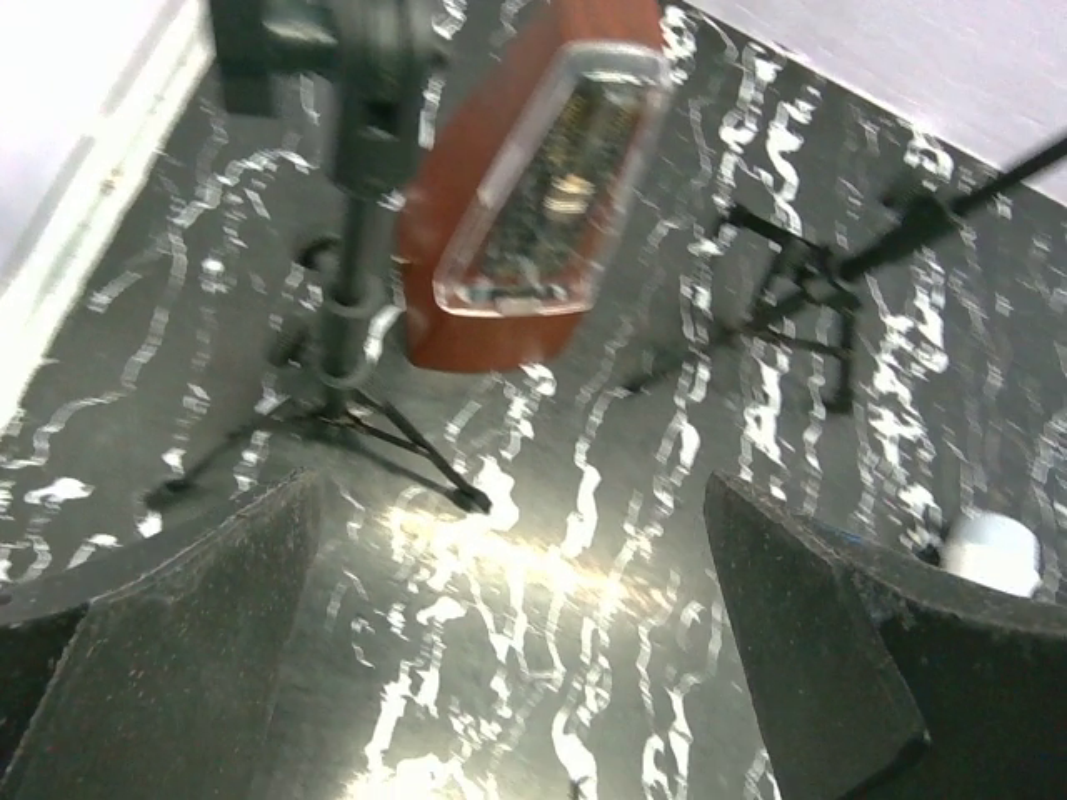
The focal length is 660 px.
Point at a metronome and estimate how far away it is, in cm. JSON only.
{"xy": [509, 225], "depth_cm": 27.2}
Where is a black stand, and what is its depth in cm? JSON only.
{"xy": [384, 45], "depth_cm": 10.1}
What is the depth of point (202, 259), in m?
0.348
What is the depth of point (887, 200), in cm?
29.6
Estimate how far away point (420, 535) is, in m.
0.346
